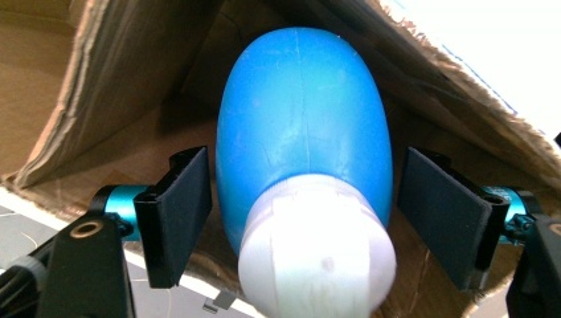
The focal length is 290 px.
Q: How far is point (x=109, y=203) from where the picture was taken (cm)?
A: Roughly 6.8 centimetres.
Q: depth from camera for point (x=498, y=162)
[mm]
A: 101 millimetres.
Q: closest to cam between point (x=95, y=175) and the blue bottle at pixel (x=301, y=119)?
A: I'd say the blue bottle at pixel (x=301, y=119).
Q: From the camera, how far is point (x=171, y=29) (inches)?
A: Looks like 4.9 inches.
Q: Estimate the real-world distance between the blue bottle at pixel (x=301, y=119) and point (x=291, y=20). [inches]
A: About 6.0 inches.
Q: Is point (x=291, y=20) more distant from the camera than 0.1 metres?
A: Yes.
